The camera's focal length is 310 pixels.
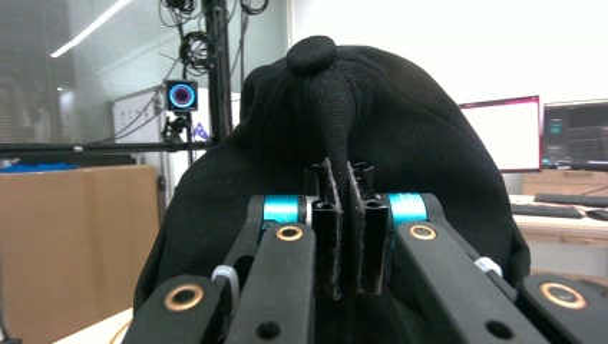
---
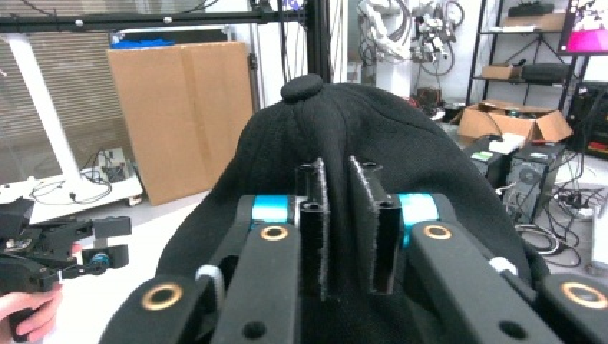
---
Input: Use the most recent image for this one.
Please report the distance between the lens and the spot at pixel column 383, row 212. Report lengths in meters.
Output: It's about 0.08 metres away.
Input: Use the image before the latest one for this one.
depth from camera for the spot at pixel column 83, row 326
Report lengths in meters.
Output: The camera is 1.84 metres from the spot at pixel column 83, row 326.
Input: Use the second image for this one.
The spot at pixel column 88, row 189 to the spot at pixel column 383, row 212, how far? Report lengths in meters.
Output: They're about 2.53 metres apart.
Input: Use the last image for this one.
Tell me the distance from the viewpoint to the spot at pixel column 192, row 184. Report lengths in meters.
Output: 2.14 metres or so.
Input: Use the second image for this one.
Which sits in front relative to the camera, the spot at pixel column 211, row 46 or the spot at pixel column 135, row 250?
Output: That's the spot at pixel column 135, row 250.
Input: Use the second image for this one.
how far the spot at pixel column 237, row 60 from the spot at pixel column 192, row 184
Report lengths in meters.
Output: That's roughly 0.88 metres.
